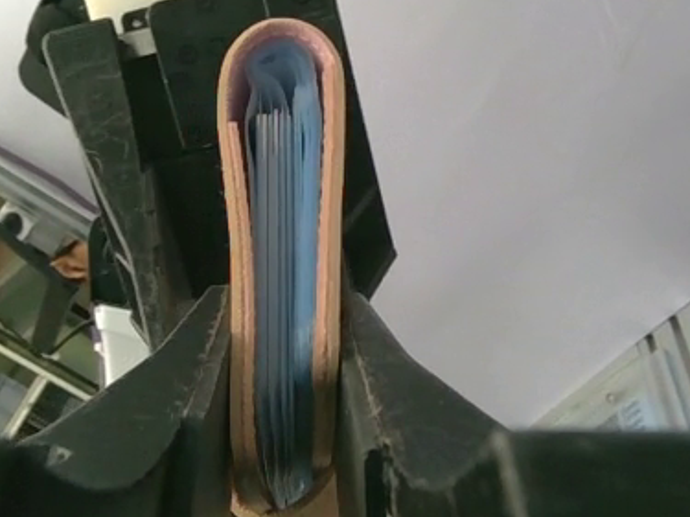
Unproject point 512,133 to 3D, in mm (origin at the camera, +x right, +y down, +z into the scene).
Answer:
(142, -108, 687)

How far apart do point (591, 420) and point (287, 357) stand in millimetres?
725

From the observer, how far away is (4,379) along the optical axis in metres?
4.162

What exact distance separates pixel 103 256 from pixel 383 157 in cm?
38.6

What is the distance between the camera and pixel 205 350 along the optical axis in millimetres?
109

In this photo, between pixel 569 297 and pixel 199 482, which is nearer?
pixel 199 482

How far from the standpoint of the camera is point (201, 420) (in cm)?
9.1

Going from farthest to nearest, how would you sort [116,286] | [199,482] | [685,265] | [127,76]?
[685,265], [116,286], [127,76], [199,482]

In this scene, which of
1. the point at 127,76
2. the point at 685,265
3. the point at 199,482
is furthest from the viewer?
the point at 685,265

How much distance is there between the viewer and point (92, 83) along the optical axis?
234 mm

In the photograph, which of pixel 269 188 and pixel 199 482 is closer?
pixel 199 482

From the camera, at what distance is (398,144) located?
2.321ft

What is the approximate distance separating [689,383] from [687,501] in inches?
29.04

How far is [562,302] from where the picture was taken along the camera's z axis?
2.569 feet

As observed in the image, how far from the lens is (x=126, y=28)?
25.4cm

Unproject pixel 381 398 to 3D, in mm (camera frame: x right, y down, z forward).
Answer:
(4, 16, 94)

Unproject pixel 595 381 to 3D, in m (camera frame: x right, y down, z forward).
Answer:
(0.249, 0.122, 0.823)

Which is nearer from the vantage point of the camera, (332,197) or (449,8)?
(332,197)

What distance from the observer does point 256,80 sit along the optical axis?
0.134 m

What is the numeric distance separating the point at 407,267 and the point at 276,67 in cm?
65.6

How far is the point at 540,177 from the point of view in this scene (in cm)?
70.8

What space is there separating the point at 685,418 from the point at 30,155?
0.635m

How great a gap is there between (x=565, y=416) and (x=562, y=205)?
24.2cm
